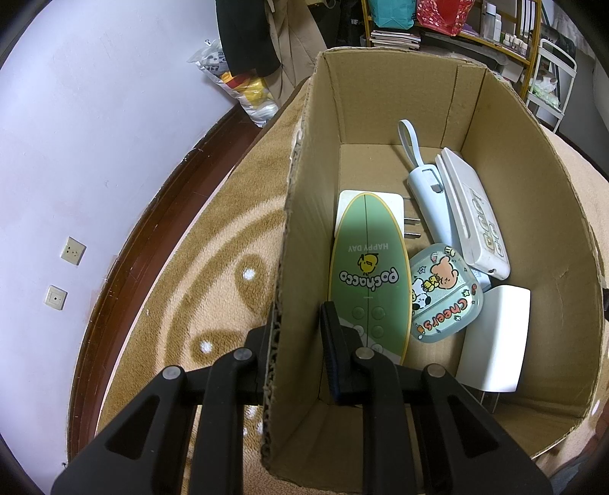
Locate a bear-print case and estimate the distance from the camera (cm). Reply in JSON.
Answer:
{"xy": [445, 293], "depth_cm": 11.5}

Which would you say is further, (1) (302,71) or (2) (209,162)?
(2) (209,162)

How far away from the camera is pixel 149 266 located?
83.8 centimetres

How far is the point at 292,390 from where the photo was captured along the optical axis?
0.08m

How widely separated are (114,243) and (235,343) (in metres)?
0.92

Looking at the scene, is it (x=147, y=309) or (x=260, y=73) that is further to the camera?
(x=260, y=73)

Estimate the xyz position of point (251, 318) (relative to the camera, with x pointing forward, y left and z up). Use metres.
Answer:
(0.186, 0.041, -0.058)

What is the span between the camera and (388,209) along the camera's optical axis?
0.14 m

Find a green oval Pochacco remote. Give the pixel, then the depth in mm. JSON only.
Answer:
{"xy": [367, 274], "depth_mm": 142}

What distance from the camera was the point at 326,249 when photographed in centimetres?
13.9

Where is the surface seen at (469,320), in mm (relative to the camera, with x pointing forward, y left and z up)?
(108, -99, -43)

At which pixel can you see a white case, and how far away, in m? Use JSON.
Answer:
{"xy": [476, 217], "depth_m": 0.120}

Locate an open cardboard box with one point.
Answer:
[533,213]

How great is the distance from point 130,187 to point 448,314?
101.5 cm

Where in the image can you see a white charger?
(495, 339)

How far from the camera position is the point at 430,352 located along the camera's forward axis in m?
0.13

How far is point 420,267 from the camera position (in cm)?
12.8

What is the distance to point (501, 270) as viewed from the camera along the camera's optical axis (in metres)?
0.11

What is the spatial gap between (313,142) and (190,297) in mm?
181

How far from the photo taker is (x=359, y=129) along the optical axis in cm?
20.4

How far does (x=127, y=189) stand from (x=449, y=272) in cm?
100.3

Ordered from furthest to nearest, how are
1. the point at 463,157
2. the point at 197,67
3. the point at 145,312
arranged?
1. the point at 197,67
2. the point at 145,312
3. the point at 463,157
